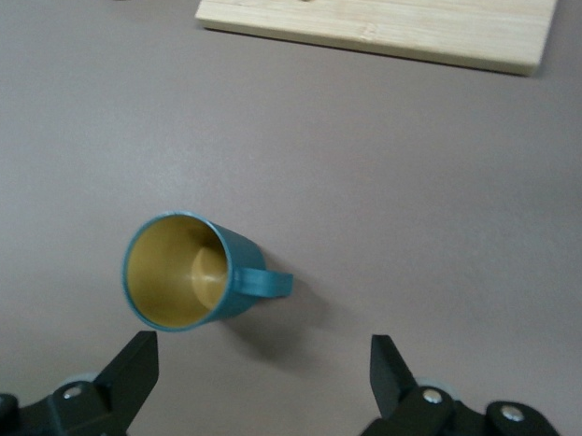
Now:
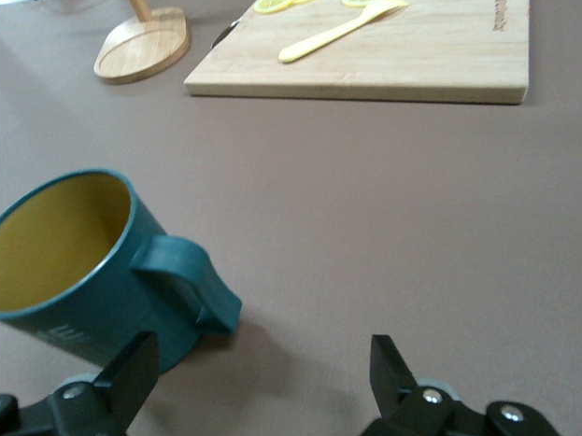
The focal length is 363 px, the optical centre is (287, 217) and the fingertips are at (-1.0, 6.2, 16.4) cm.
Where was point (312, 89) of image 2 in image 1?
[332, 40]
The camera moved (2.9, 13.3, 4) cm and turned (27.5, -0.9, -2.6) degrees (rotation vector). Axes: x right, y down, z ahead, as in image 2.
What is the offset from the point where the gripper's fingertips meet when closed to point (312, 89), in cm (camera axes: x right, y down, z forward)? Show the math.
In image 1: (332, 40)
Lens distortion: small
Without the rotation = (332, 40) rotated by (-27.5, 0.9, 2.6) degrees = (337, 228)
Parallax in y = 228 - 89 = 139 px
Pixels from centre = 228 - 217 = 11 px
Depth = (focal length × move down - pixels from centre × move ahead) / parallax = (363 × 13.3 - 11 × 4) / 139 = (4827.9 - 44) / 139 = 4783.9 / 139 = 34.4 cm
Right of the camera ≈ 2.3 cm
Down from the camera ≈ -12.3 cm
From the fingertips = (right, down, depth) - fingertips = (2.3, -12.3, 34.4) - (-1.0, 6.2, 16.4) = (3.3, -18.5, 18.0) cm
Between the fingers? no
